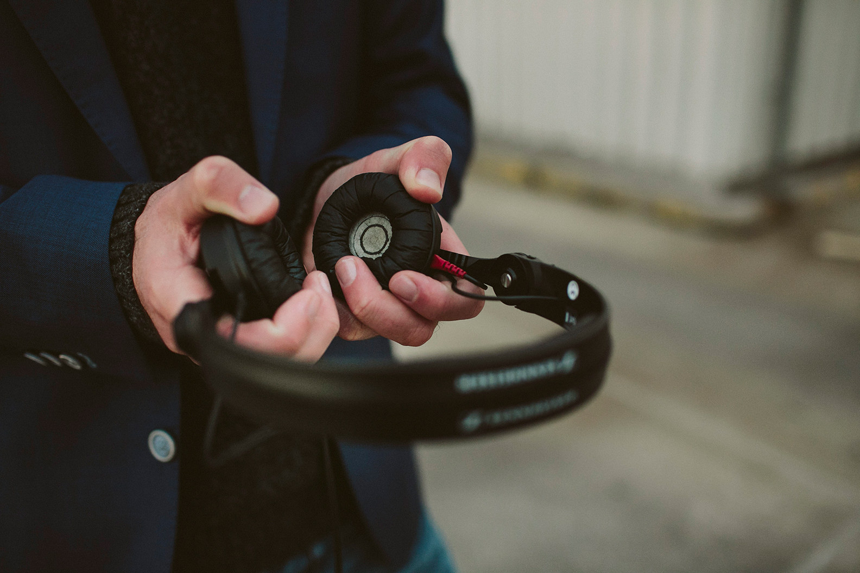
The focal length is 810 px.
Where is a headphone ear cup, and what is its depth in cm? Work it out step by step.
Pixel: (375, 228)
Edge pixels: (315, 228), (440, 229)
Size in the image = sqrt((440 - 315)**2 + (229 - 228)**2) = 125 px
Physical size ~ 6.8 cm
Depth = focal length * physical size / size in the image = 810 * 6.8 / 125 = 44.1 cm
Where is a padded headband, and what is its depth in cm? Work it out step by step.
Pixel: (425, 381)
Edge pixels: (204, 370), (607, 346)
Size in the image = sqrt((607 - 204)**2 + (370 - 346)**2) = 404 px
Physical size ~ 15.7 cm
Depth = focal length * physical size / size in the image = 810 * 15.7 / 404 = 31.5 cm
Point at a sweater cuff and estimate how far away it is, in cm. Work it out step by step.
Pixel: (125, 255)
Edge pixels: (128, 185), (137, 334)
Size in the image = sqrt((137 - 128)**2 + (334 - 185)**2) = 149 px
Physical size ~ 7.5 cm
Depth = focal length * physical size / size in the image = 810 * 7.5 / 149 = 40.8 cm
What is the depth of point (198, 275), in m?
0.372
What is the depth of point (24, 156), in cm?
45.1
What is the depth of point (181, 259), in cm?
37.8
